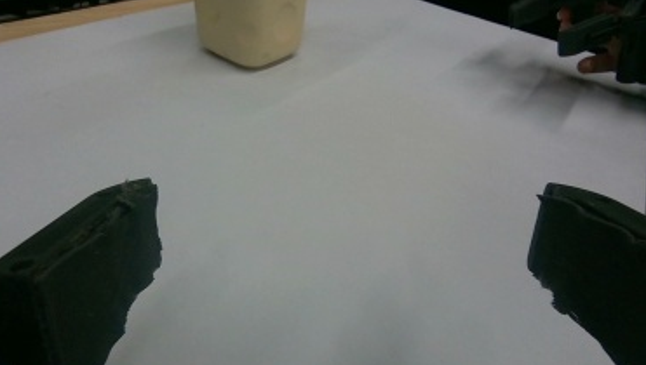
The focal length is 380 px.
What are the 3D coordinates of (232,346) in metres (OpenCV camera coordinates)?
(-0.038, 0.070, 0.158)

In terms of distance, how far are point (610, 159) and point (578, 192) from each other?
30.4 cm

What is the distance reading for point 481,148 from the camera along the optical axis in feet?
0.991

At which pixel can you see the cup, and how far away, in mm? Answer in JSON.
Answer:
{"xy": [251, 16], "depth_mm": 309}

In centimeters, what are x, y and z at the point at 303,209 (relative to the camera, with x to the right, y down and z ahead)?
(-1.2, 1.6, 22.5)

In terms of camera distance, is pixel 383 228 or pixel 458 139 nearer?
pixel 383 228

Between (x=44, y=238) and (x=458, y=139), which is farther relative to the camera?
(x=458, y=139)

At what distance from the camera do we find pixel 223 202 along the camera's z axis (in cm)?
21.9

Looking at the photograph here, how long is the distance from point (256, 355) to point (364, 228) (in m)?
0.094

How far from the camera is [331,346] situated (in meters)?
0.165

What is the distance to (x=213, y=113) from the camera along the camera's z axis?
11.26 inches

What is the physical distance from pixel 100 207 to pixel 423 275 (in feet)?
0.554

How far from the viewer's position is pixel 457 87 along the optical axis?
379 mm

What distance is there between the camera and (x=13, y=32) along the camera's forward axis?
1.237 ft

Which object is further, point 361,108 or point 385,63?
point 385,63

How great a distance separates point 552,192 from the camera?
80 millimetres

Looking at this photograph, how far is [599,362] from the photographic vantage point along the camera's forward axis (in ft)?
0.590
